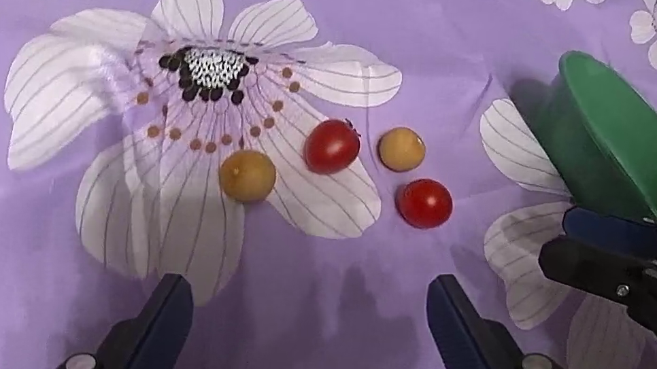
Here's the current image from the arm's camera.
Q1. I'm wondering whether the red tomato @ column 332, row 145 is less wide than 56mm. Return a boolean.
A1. true

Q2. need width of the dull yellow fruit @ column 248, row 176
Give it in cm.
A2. around 3cm

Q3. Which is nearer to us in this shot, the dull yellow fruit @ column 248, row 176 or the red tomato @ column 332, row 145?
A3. the dull yellow fruit

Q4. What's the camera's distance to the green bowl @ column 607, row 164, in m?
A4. around 0.22m

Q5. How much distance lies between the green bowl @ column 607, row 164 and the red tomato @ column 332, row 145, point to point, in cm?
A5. around 18cm

